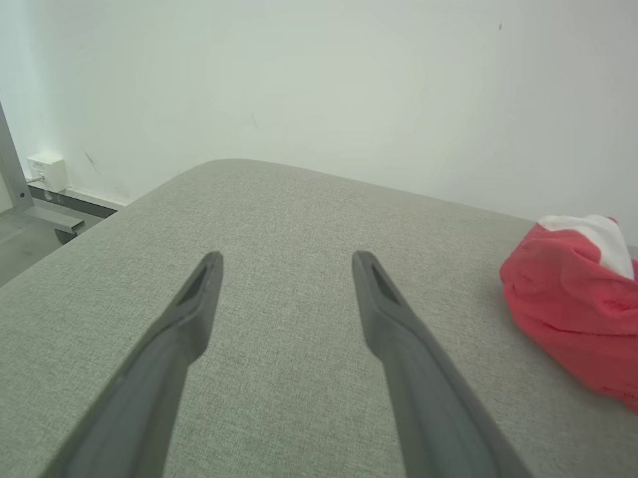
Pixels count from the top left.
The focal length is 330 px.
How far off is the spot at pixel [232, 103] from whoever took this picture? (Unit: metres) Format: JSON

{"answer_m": 0.667}

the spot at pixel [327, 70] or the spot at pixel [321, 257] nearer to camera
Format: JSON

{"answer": "spot at pixel [321, 257]"}

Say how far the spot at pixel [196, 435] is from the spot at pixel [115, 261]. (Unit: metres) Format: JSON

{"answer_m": 0.178}

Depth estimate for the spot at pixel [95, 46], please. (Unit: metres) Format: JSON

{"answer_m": 0.665}

